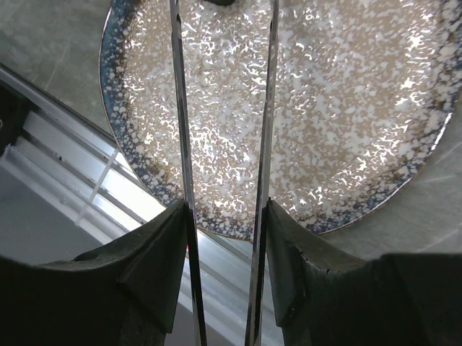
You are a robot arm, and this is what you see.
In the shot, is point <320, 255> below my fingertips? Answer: yes
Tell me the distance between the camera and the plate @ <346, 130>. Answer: approximately 20.9 centimeters
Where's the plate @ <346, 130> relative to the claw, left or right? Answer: right
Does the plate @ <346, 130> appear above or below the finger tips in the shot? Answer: above
